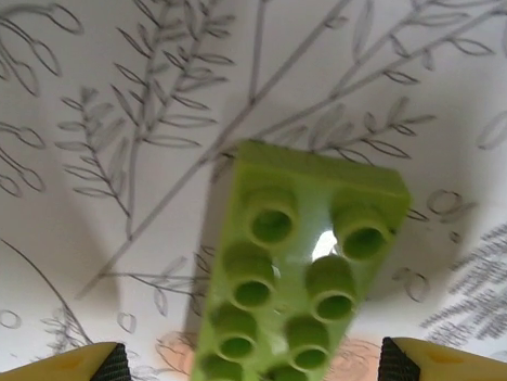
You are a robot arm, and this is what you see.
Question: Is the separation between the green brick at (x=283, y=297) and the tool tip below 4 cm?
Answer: Yes.

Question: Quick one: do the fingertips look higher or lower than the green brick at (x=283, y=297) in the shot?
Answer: Lower.

